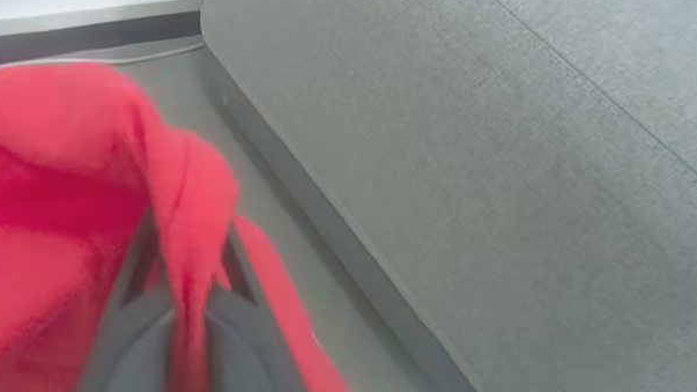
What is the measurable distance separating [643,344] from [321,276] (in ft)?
1.042

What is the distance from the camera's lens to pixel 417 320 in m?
0.525

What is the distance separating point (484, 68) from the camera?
42.6cm

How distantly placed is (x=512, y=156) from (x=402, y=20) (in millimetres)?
133

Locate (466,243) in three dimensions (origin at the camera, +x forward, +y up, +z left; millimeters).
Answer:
(462, -35, -85)

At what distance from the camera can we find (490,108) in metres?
0.426

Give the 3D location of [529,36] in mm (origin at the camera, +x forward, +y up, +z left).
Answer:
(418, 109, -119)

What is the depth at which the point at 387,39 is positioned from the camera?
466mm

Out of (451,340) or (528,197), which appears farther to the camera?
(451,340)

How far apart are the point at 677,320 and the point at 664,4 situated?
0.219 metres

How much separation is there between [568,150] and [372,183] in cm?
16.1

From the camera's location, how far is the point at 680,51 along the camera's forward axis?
421mm

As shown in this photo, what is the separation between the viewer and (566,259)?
16.35 inches

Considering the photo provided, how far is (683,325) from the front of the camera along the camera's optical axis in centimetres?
39.2

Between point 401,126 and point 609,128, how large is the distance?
0.141 metres

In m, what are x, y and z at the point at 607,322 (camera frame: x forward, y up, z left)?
(0.410, -0.080, -0.160)

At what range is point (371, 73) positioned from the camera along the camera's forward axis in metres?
0.482

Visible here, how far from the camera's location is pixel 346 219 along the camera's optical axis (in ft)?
1.798

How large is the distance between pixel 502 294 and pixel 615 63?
174mm
